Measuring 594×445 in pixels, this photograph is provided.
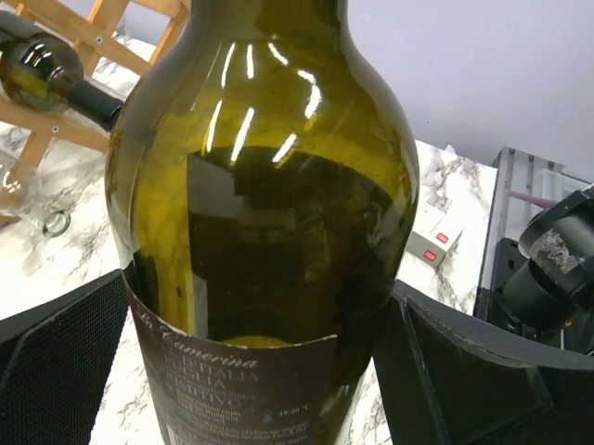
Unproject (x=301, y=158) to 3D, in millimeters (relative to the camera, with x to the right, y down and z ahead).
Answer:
(1, -12, 76)

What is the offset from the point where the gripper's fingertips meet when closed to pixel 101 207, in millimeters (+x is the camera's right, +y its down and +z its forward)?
(-210, -39, 307)

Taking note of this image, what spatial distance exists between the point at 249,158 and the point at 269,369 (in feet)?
0.163

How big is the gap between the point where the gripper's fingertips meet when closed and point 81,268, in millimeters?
321

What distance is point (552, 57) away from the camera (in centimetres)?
55.8

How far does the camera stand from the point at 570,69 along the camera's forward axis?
561 millimetres

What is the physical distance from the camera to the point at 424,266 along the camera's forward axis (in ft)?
1.563

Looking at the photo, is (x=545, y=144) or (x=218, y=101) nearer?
(x=218, y=101)

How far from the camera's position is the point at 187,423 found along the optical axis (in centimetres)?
11.3

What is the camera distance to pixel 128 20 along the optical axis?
78.9 centimetres

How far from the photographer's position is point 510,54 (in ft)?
1.886

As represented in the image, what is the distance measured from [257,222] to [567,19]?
62.1 cm

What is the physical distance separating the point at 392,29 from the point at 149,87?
609 mm

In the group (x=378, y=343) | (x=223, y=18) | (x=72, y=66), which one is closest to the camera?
(x=223, y=18)

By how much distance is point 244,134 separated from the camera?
7.5cm

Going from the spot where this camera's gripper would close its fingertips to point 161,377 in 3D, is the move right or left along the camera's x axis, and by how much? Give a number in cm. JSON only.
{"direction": "left", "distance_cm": 1.8}

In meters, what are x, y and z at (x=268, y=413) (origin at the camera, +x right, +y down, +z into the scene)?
(-0.007, 0.050, 0.103)

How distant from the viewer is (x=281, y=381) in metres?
0.096

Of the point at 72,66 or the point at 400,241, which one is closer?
the point at 400,241

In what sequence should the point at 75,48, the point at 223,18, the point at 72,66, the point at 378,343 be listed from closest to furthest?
the point at 223,18 → the point at 378,343 → the point at 72,66 → the point at 75,48

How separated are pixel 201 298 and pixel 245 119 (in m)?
0.038

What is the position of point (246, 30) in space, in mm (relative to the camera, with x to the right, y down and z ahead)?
(-10, -36, 75)

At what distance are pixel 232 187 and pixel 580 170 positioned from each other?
71.8 centimetres

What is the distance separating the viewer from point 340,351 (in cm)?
9.9

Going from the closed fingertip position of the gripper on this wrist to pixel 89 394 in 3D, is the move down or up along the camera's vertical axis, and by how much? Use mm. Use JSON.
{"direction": "down", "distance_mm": 29}

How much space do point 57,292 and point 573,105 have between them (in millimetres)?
691
